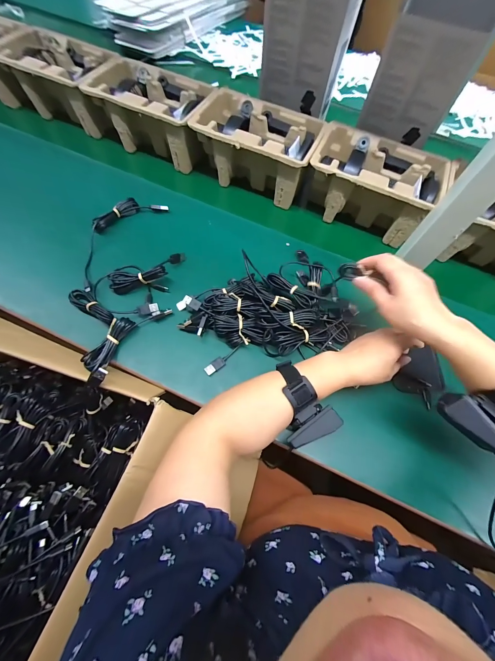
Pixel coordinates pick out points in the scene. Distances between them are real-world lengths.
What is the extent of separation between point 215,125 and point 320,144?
0.624 feet

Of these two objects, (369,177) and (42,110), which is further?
(42,110)

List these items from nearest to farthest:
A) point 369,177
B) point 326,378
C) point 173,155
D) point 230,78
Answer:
1. point 326,378
2. point 369,177
3. point 173,155
4. point 230,78

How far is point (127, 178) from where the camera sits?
0.565 meters

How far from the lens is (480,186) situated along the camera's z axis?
0.969 feet

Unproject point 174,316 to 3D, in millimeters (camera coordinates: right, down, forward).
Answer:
(-116, -22, 429)

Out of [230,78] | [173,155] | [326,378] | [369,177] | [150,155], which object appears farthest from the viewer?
[230,78]

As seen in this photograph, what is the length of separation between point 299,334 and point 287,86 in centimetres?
56.4

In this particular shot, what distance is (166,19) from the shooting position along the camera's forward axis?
763 millimetres

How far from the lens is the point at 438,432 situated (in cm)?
37.9

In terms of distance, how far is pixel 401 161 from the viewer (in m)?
0.495

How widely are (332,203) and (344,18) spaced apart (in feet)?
1.054

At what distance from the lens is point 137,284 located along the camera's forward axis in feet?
1.424

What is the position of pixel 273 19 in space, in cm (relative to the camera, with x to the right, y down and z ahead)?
(4.9, -58.6, 50.9)

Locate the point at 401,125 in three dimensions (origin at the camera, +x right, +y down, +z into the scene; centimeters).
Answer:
(31.8, -42.2, 55.5)

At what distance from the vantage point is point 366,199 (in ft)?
1.657

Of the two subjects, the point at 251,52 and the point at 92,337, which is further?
the point at 251,52

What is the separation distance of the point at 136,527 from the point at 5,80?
2.890 feet

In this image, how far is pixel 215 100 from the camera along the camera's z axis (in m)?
0.510

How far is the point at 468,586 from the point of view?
0.718 feet

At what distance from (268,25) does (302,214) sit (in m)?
0.355

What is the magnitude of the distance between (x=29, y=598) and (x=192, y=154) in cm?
72.9

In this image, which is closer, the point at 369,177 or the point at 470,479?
the point at 470,479
